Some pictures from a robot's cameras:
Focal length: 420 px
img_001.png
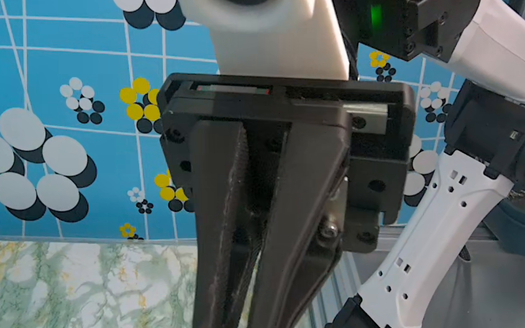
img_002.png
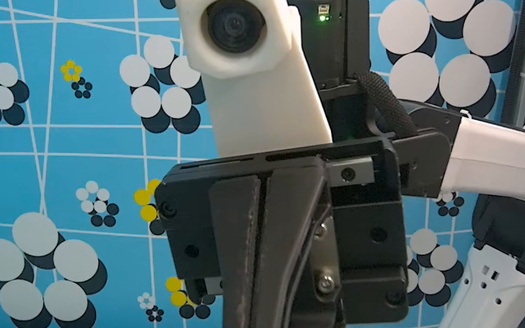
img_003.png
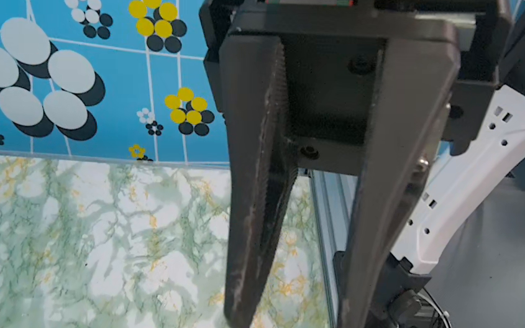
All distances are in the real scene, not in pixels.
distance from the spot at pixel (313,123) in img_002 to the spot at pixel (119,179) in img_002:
57.6 centimetres
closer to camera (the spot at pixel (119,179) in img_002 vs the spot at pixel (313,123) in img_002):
the spot at pixel (313,123) in img_002
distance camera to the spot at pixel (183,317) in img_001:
63.8 centimetres
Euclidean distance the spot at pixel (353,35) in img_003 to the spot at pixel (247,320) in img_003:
8.4 centimetres
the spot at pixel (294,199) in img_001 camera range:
13.4 centimetres
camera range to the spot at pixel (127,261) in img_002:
73.2 centimetres
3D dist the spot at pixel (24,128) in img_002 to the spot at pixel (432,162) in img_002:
61.3 centimetres
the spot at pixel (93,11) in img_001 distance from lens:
60.1 centimetres
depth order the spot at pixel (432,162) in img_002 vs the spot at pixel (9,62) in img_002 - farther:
the spot at pixel (9,62) in img_002
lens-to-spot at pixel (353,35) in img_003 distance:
12.3 centimetres
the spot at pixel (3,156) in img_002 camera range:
65.7 centimetres
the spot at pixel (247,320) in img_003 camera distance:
12.4 centimetres
